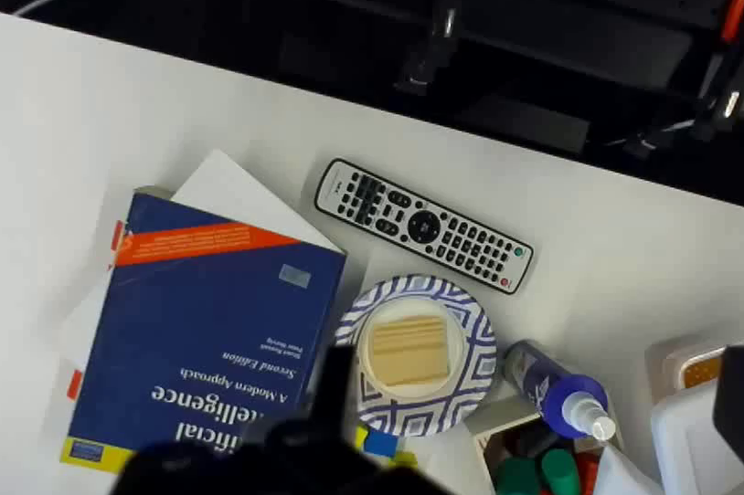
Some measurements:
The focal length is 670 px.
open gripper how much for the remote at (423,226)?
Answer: I'd put it at 4.9 cm.
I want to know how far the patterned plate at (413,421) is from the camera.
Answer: The camera is 62.7 cm from the patterned plate at (413,421).
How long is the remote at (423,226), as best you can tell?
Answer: Roughly 20.6 cm at its longest.
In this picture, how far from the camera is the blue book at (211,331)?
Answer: Maybe 56.8 cm.
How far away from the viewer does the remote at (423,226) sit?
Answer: I'd say 60.6 cm.
